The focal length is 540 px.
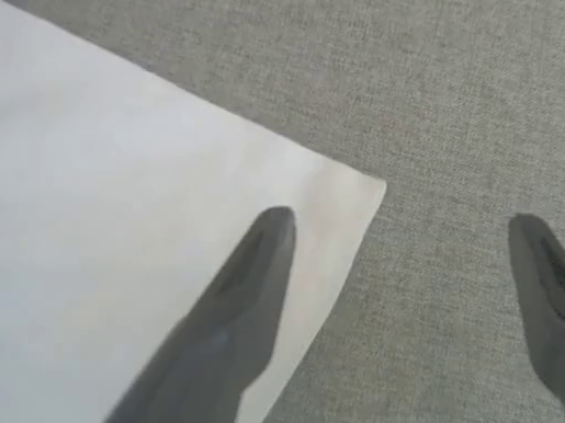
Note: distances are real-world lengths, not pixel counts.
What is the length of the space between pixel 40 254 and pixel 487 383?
0.125 m

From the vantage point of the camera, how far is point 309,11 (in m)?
0.162

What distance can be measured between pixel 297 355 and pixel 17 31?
12.0 centimetres

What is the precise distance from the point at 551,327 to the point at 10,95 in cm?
14.9

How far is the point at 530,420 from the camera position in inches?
5.72

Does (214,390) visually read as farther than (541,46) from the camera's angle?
No

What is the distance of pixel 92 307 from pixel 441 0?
0.134 meters

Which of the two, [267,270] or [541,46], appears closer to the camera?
[267,270]

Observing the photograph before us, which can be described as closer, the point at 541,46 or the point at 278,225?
the point at 278,225

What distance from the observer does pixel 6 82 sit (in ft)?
0.528

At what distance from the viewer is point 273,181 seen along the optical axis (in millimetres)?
154

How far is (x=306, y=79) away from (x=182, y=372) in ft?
0.350

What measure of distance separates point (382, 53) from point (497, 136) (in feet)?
0.142

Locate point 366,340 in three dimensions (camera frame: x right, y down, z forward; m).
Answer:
(0.024, 0.035, 0.150)

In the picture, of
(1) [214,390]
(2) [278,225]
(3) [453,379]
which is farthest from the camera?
(3) [453,379]

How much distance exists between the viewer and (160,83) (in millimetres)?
159

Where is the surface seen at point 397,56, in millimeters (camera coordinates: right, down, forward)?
(35, -47, 159)

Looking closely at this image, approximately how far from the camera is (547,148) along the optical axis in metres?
0.153

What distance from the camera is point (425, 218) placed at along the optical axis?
0.499 feet

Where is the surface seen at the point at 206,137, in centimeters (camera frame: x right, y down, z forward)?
(-2.0, -2.1, 15.6)

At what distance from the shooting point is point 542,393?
146 millimetres

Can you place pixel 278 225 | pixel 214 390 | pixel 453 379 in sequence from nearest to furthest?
pixel 214 390
pixel 278 225
pixel 453 379

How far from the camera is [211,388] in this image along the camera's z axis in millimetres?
73
